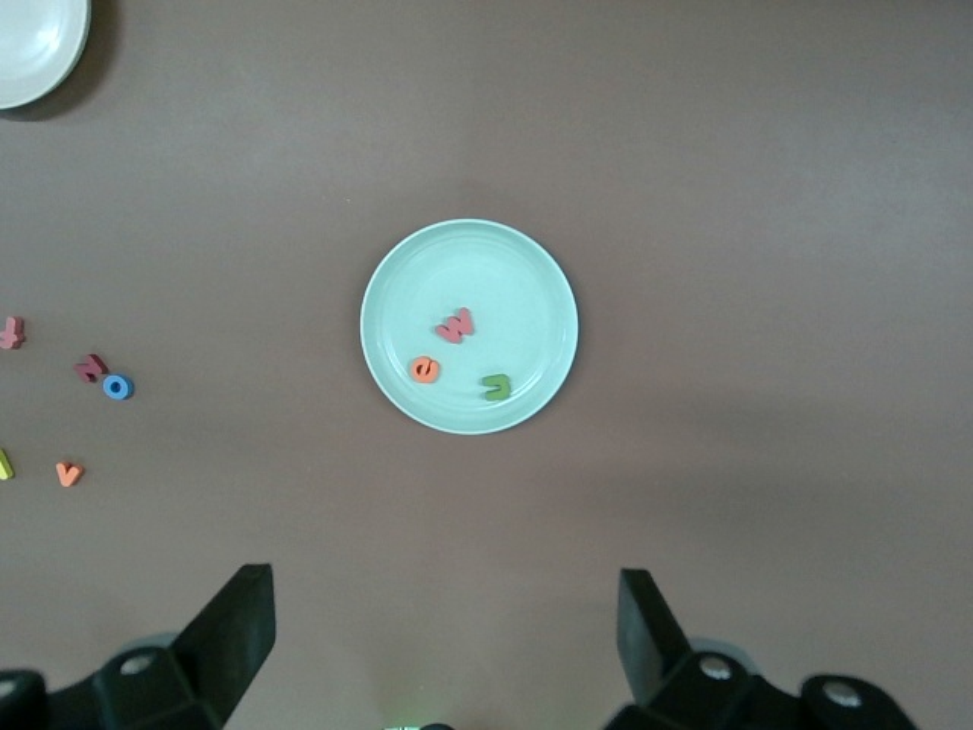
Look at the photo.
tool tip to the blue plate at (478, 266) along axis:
16 inches
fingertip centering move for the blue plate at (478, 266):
0 inches right / 4 inches up
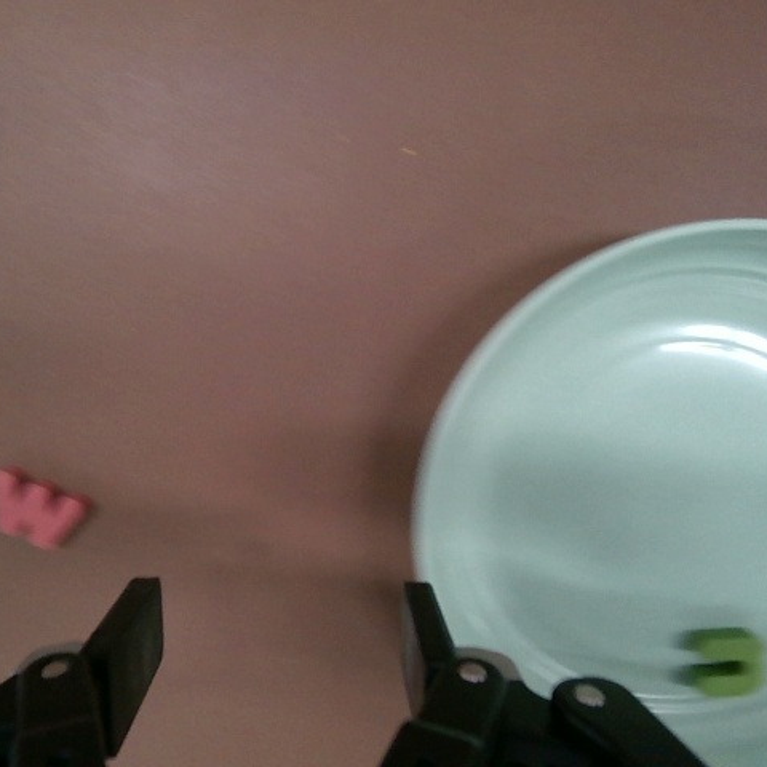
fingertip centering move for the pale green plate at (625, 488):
5 inches right / 1 inch up
